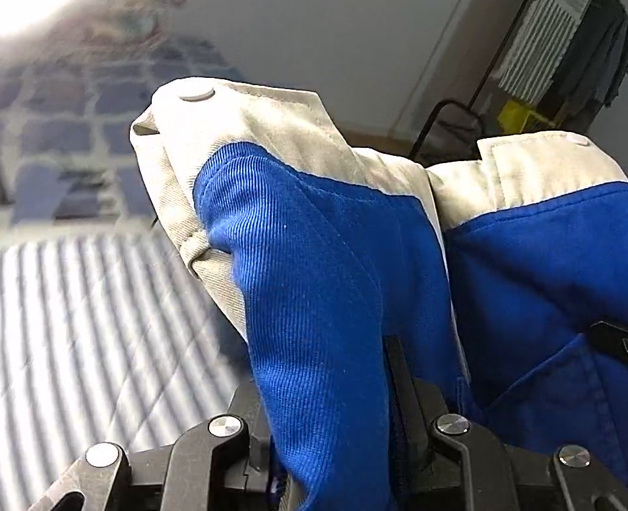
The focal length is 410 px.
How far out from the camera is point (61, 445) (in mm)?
217

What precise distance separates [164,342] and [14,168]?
34.1cm

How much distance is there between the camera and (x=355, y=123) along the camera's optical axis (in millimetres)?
2017

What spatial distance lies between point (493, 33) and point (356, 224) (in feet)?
8.186

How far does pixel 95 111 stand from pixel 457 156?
6.305 feet

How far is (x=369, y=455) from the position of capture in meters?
0.076

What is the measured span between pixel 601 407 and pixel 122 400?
0.304 meters

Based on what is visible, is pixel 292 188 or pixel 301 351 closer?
pixel 301 351

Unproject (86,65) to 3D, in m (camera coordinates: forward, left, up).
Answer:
(0.728, 0.514, 0.415)

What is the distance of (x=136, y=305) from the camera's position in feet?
1.105

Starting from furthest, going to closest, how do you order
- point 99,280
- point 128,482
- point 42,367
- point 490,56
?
point 490,56 → point 99,280 → point 42,367 → point 128,482

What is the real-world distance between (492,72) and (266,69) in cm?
103.8

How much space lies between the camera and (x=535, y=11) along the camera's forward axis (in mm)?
1460

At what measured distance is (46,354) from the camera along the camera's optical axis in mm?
263

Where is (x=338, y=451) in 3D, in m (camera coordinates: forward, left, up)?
(0.072, -0.004, -0.038)

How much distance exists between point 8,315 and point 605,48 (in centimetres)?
260.3

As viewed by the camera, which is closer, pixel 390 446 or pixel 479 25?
pixel 390 446

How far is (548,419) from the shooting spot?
157 mm

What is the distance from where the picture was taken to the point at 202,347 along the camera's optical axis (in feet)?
1.088

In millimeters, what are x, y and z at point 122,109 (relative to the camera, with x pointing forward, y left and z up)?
(637, 347, 257)

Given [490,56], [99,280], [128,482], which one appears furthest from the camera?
[490,56]

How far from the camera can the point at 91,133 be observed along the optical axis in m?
0.546

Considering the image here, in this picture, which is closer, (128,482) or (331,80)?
(128,482)
